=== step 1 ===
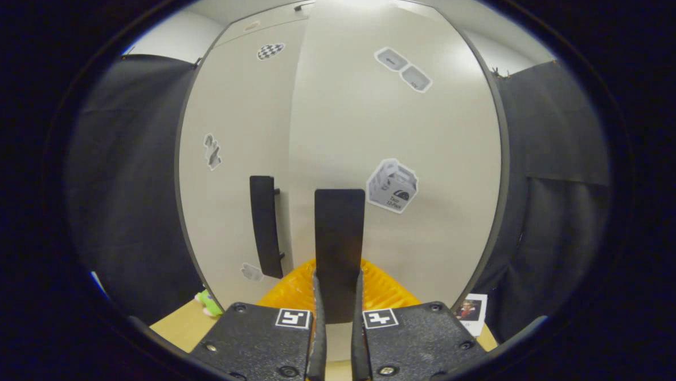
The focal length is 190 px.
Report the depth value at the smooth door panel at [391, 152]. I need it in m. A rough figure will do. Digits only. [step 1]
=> 0.14
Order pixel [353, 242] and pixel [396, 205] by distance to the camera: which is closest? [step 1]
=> pixel [353, 242]
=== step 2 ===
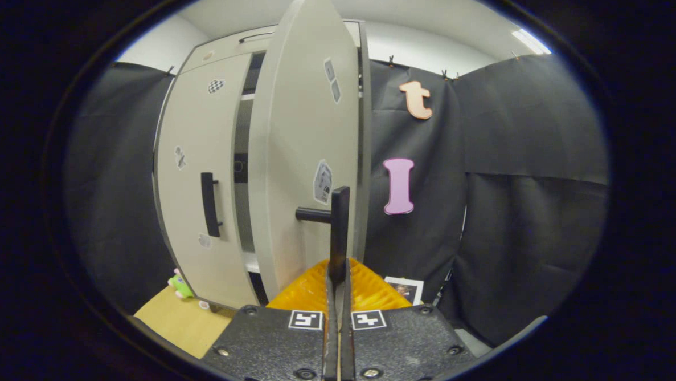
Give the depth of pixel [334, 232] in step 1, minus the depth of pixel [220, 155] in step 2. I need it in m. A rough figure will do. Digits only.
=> -0.18
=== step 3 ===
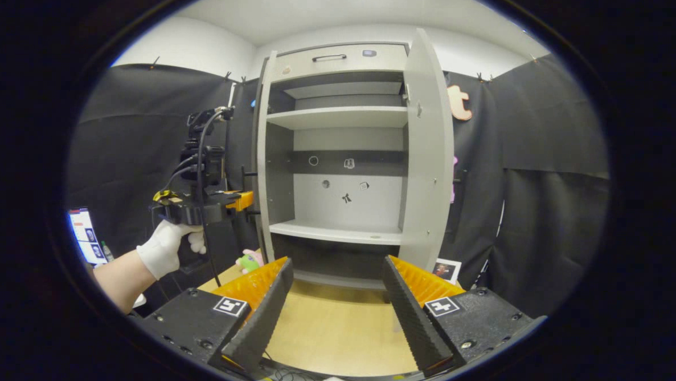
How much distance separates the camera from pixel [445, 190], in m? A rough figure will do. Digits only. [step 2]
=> 0.89
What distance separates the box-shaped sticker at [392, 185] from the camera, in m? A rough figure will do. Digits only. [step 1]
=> 0.15
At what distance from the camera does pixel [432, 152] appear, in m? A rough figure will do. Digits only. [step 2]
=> 0.87
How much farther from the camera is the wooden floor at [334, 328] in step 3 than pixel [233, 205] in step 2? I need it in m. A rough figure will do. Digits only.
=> 0.16
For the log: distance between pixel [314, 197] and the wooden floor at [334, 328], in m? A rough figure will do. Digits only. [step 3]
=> 0.69
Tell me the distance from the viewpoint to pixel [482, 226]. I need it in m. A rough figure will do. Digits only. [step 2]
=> 0.78
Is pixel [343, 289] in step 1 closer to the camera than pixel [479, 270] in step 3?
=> yes
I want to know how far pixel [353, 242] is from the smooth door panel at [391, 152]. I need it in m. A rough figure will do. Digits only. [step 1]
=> 0.09
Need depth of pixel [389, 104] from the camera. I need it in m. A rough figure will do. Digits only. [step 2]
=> 0.84
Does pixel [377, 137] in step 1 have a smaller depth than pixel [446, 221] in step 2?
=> yes
